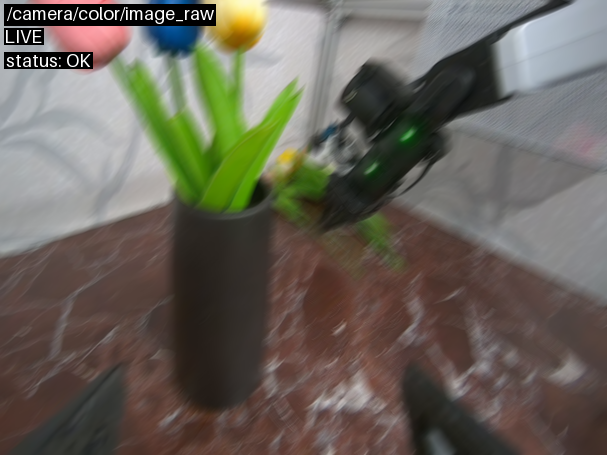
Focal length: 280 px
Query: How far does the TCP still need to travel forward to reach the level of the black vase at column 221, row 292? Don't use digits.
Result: Four inches
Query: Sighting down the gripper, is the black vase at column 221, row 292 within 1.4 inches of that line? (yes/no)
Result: No
